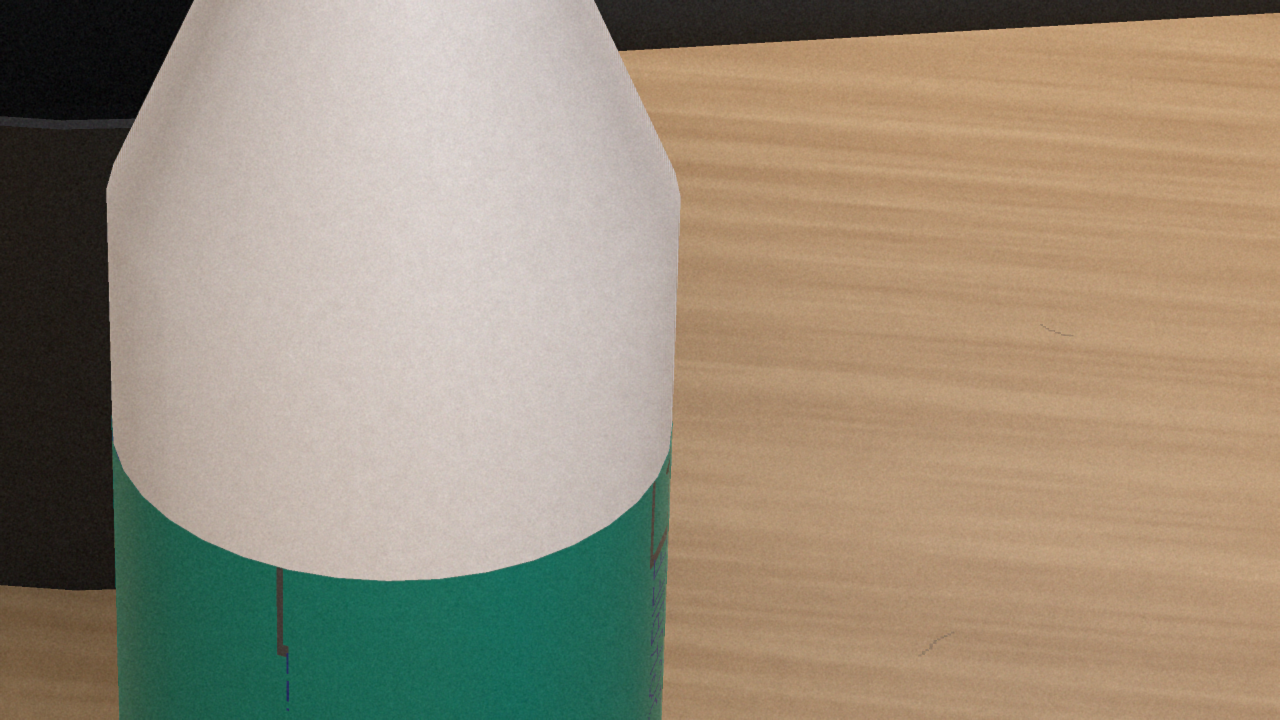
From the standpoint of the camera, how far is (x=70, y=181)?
3.134 ft

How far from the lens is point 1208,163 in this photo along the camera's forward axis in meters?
1.14

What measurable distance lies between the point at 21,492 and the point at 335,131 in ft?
0.92

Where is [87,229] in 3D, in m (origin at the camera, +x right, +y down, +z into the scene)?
(-0.093, -0.022, 0.961)

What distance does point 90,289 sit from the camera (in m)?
0.97

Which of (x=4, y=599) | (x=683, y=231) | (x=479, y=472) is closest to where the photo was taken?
(x=479, y=472)

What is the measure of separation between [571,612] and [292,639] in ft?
0.12

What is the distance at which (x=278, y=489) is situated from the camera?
0.74 meters

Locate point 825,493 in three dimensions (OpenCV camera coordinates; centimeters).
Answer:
(3.3, 2.4, 103.5)

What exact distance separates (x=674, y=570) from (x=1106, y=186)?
0.527 feet

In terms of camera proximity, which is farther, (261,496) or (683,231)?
(683,231)

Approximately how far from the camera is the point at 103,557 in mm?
999

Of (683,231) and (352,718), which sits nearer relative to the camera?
(352,718)

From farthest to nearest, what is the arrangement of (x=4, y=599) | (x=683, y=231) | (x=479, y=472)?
(x=683, y=231) → (x=4, y=599) → (x=479, y=472)

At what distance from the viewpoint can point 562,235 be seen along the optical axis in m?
0.73

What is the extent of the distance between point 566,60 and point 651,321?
1.55 inches

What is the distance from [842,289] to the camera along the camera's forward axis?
3.588 ft

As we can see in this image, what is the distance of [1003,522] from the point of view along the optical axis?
102.9 cm

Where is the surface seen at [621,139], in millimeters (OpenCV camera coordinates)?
(-2, -29, 743)

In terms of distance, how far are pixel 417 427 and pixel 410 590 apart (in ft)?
0.08

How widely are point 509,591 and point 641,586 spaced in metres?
0.03

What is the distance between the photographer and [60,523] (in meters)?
0.99

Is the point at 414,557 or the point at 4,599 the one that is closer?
the point at 414,557
